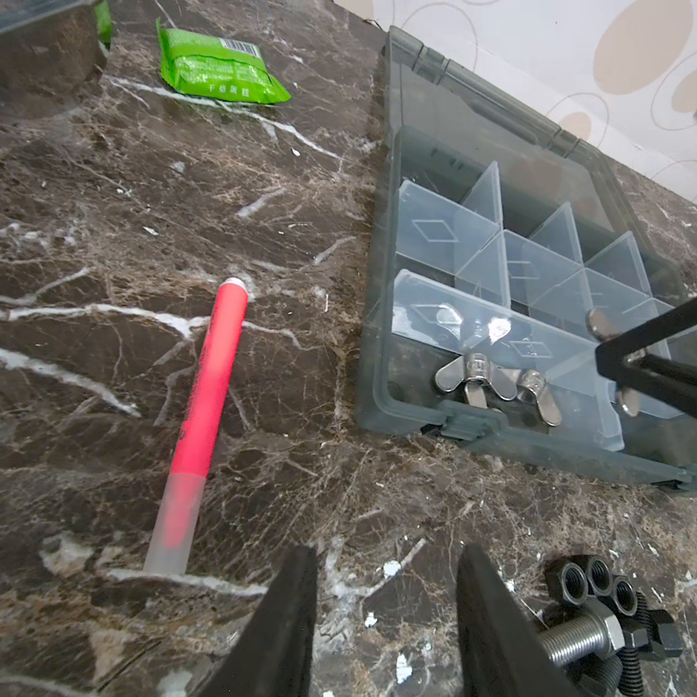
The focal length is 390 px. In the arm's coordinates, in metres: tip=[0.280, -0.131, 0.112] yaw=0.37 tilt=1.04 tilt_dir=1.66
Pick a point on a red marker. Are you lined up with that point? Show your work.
Red marker: at (171, 543)
Going straight down, the gripper lands at: (282, 577)
Gap right in the image ≈ -0.048 m
Gap up in the image ≈ 0.011 m
Image right, in the arm's axes = (cos(yaw), sin(yaw)) = (cos(0.37), sin(0.37)) = (0.932, 0.362)
Image up, in the arm's axes = (-sin(yaw), cos(yaw)) = (-0.362, 0.932)
Move = gap right × image right + gap up × image up = -0.048 × (0.932, 0.362) + 0.011 × (-0.362, 0.932) = (-0.049, -0.007) m
Target = tip + move = (0.280, -0.131) + (-0.049, -0.007) = (0.231, -0.138) m
Length of the move = √((-0.049)² + (-0.007)²) = 0.049 m
Lined up (within 0.02 m)? 0.049 ≥ 0.02, so no
